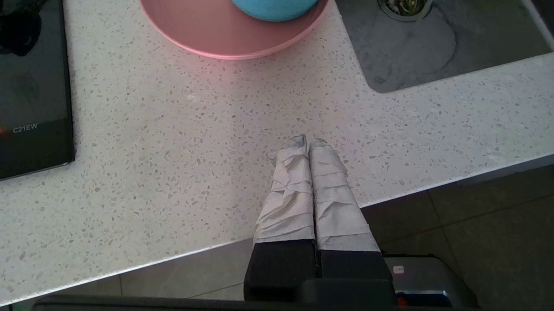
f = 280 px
Of the point at (114, 69) and the point at (19, 220), the one farther from the camera is the point at (114, 69).
The estimated depth of the point at (19, 288) from the camera is 23.5 cm.
The camera depth at the point at (133, 227) is 24.7 cm.
